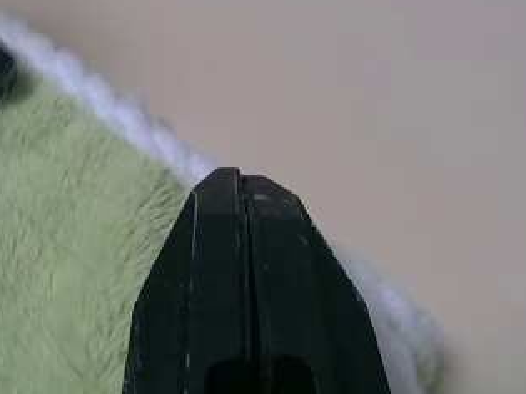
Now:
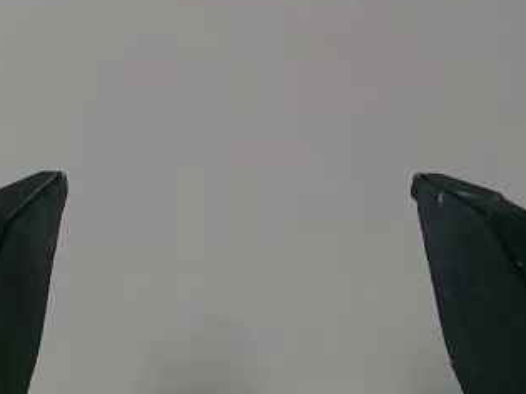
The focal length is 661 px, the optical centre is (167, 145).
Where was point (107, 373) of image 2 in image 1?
out of view
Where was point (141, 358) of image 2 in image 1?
out of view
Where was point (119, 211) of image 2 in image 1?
out of view
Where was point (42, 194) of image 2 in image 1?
on the gripper
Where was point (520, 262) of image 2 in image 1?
on the gripper
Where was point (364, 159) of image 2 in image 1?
out of view
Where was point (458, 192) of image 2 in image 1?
on the gripper
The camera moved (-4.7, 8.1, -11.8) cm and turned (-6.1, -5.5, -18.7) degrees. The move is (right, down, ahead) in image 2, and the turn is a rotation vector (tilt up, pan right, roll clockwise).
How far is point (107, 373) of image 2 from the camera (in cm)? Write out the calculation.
Match in image 1: out of view, so can't triangulate
Depth by eye ≈ 21.1 cm
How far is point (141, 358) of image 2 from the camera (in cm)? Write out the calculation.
Match in image 1: out of view, so can't triangulate
Depth by eye ≈ 21.4 cm
